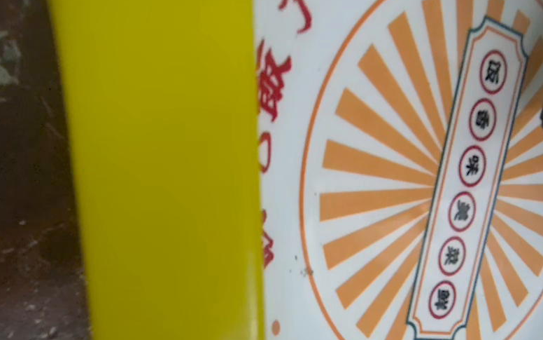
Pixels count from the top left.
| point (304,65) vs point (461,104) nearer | Point (304,65) |
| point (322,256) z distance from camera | 13.5 centimeters |
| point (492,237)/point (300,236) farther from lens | Point (492,237) |
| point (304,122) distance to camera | 12.8 centimeters |
